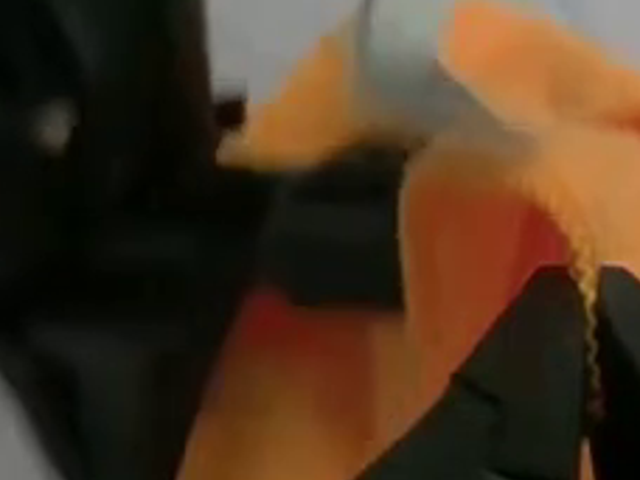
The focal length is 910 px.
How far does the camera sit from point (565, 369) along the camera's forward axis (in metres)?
0.08

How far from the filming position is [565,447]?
0.210 ft

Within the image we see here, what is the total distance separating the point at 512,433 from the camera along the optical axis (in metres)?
0.07

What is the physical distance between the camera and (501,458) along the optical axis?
0.206 feet

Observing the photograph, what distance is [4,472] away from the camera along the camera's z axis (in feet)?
0.86
